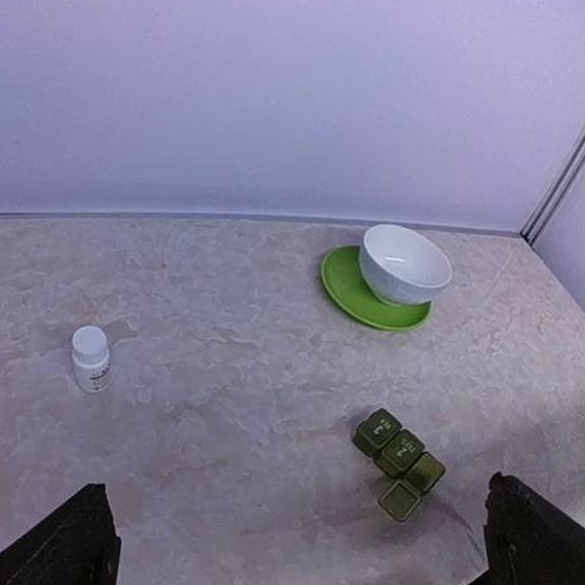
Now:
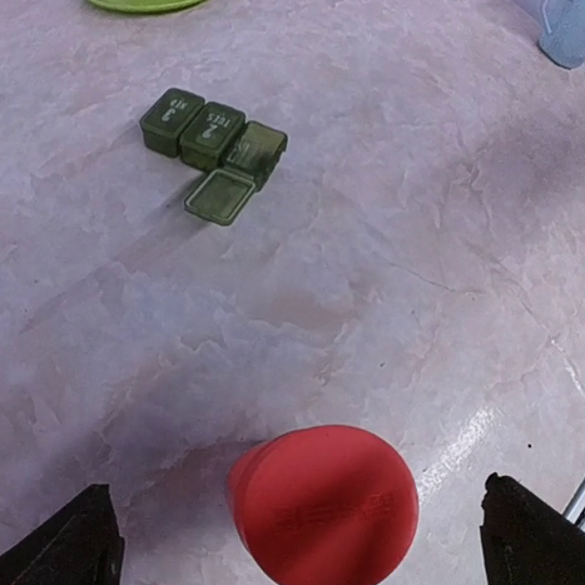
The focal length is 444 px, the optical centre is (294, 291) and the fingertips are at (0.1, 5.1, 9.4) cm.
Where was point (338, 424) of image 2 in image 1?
out of view
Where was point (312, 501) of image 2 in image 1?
out of view
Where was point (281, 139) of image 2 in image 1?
[441, 471]
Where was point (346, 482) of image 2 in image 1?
out of view
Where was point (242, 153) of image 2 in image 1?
[416, 473]
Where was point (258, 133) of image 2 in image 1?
[428, 461]
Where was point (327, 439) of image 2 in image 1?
out of view
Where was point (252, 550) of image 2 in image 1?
out of view
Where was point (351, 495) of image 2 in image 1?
out of view
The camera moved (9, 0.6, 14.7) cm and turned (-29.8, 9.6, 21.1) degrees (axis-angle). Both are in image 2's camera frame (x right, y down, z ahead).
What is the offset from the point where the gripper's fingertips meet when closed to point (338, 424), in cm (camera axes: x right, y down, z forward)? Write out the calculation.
Same point in image 1: out of view, so can't triangulate
Depth ≈ 12.2 cm
Right of the camera = (x - centre x) · depth / focal length = (338 - 294) · 12.2 / 444 = 1.2 cm
Down from the camera = (y - centre y) · depth / focal length = (424 - 291) · 12.2 / 444 = 3.7 cm
From the fingertips = (right, down, depth) - fingertips = (1.2, 3.7, 12.2) - (0.1, 5.1, 9.4) = (1.1, -1.4, 2.8) cm
Between the fingers? no
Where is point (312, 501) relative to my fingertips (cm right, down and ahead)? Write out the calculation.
Same point in image 1: out of view, so can't triangulate
Depth ≈ 11.0 cm
Right of the camera ≈ 0.5 cm
Down from the camera ≈ 5.7 cm
From the fingertips = (right, down, depth) - fingertips = (0.5, 5.7, 11.0) - (0.1, 5.1, 9.4) = (0.4, 0.6, 1.6) cm
Between the fingers? maybe
